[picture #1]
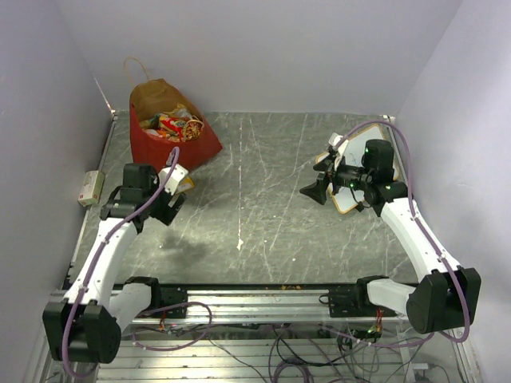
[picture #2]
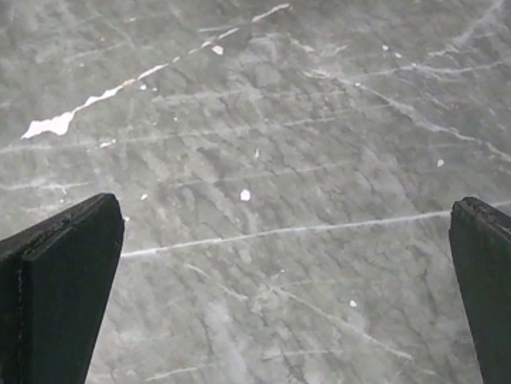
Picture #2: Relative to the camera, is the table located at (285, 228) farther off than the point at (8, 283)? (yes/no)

yes

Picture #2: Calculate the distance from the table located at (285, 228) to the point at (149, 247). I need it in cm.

approximately 8.9 cm

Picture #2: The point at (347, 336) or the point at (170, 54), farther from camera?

the point at (170, 54)

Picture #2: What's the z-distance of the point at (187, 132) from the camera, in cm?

approximately 39.1 cm

